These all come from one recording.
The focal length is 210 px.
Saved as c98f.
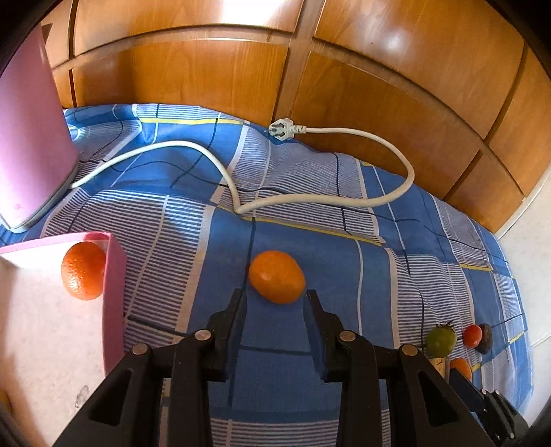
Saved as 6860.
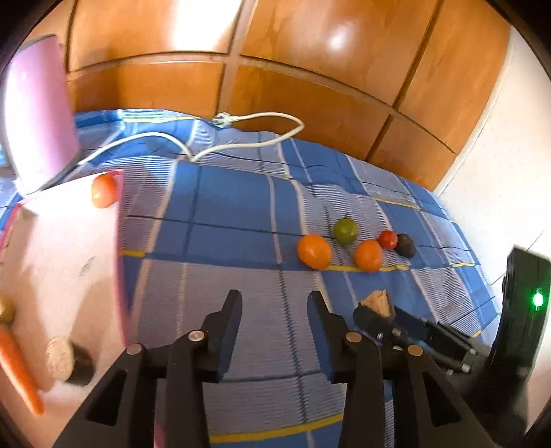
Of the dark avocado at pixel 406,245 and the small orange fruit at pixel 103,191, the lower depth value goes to the small orange fruit.
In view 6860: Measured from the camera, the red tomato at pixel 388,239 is 27.2 centimeters away.
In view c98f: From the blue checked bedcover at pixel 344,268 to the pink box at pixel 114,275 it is 17.1 centimeters.
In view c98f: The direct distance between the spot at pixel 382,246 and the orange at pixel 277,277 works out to 13.0 centimeters.
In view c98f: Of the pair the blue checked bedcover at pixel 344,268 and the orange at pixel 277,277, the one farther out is the blue checked bedcover.
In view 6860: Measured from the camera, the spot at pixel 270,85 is 33.1 centimeters away.
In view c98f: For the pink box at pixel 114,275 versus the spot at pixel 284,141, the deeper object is the spot at pixel 284,141.
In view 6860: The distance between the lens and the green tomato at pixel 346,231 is 24.8 centimeters.
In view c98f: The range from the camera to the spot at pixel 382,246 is 19.9 centimeters.
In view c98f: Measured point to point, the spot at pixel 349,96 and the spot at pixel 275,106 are 10.3 centimeters apart.
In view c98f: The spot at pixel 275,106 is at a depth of 25.0 centimeters.
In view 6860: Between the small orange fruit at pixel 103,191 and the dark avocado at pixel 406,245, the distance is 40.0 centimeters.
